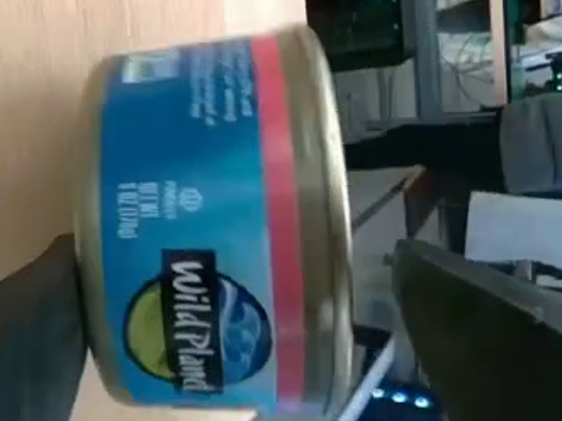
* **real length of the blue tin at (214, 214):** 7 cm
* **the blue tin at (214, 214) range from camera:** 9 cm
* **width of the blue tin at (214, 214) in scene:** 5 cm
